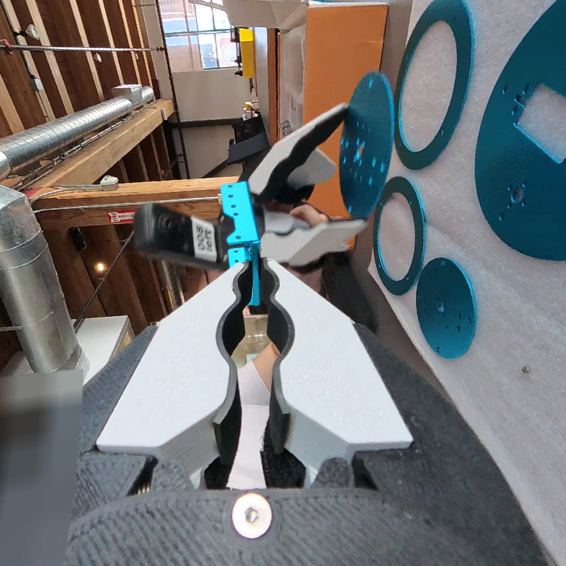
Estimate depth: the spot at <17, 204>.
2.034 m
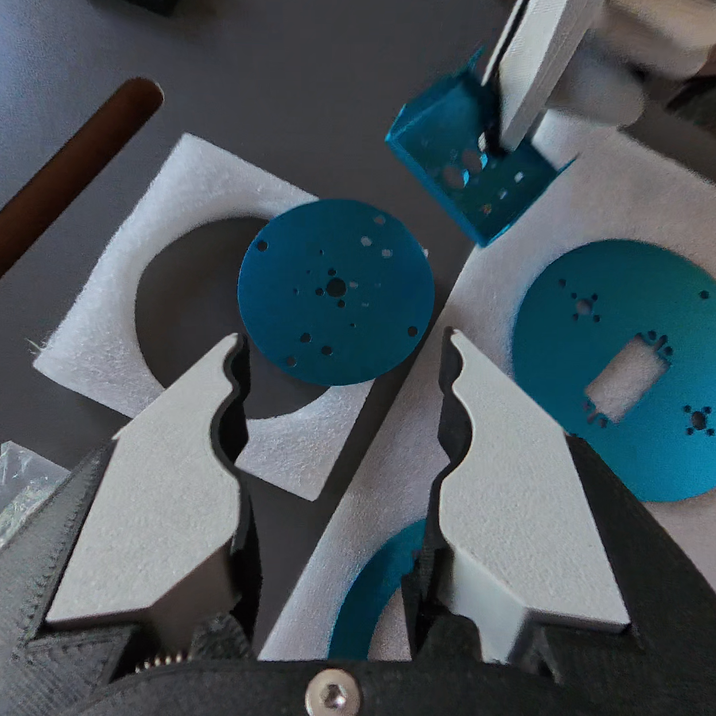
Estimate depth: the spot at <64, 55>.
0.216 m
